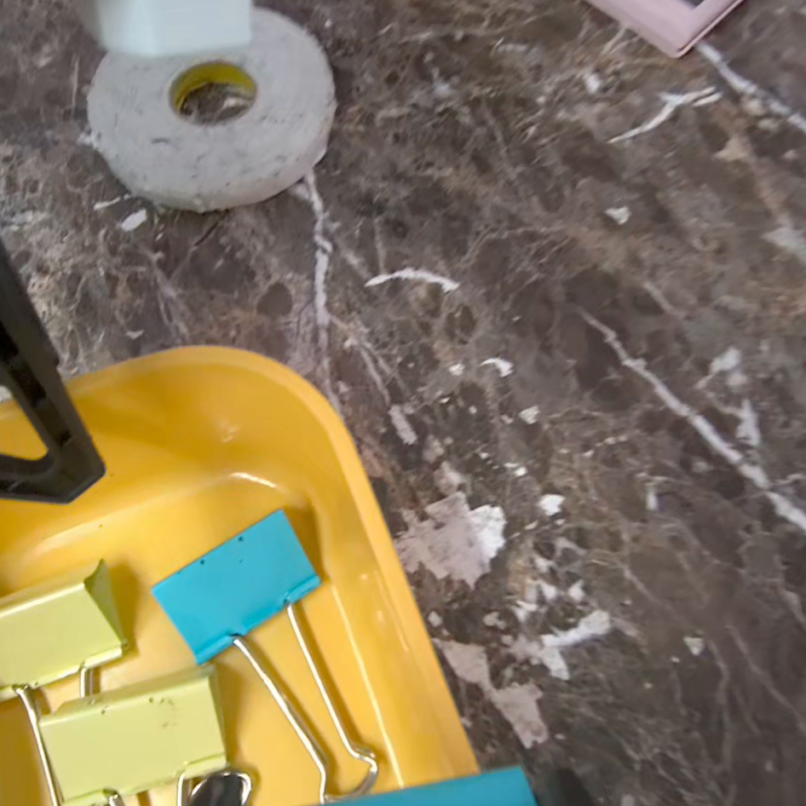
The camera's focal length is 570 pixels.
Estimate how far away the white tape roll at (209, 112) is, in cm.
27.7
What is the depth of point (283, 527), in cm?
20.4
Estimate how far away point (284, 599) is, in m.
0.21
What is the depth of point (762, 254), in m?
0.27
